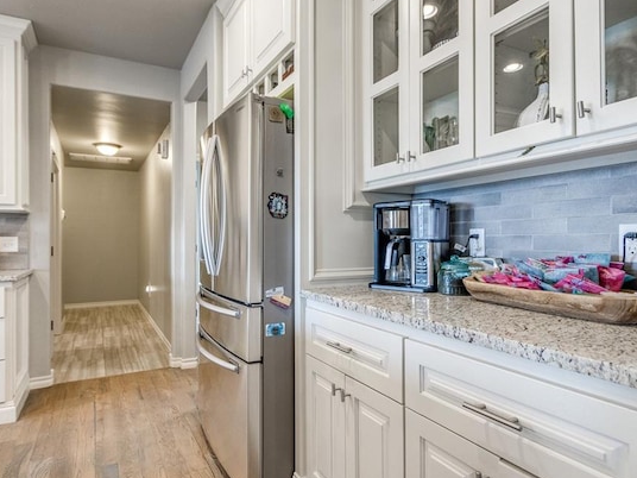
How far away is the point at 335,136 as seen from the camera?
5.71 ft

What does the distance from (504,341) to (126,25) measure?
10.4 ft

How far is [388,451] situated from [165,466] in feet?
4.40

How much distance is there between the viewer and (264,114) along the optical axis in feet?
5.33

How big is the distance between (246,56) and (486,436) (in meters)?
2.09

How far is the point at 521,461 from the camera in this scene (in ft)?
2.76

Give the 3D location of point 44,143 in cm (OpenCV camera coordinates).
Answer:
(-223, -78, 303)

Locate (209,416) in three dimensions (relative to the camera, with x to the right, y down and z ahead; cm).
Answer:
(-58, 94, 204)

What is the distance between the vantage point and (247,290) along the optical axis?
161 cm

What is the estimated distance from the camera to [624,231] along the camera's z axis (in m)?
1.19

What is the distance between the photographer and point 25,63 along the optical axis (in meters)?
2.81

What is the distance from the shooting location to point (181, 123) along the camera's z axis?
3.61 meters

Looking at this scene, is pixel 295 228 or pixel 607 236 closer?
pixel 607 236

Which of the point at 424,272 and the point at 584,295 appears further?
the point at 424,272

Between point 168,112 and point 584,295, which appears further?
point 168,112

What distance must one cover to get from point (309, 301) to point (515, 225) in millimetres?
836

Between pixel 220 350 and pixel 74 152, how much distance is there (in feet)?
17.3

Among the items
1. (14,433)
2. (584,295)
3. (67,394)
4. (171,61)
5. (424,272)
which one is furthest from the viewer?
(171,61)

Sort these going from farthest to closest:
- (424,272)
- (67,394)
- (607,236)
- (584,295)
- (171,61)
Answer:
1. (171,61)
2. (67,394)
3. (424,272)
4. (607,236)
5. (584,295)

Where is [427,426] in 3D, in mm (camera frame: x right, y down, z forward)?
(289, 502, 1066)

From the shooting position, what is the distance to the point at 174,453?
2.07 metres

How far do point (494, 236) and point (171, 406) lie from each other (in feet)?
7.79

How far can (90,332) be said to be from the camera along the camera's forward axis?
15.7 ft
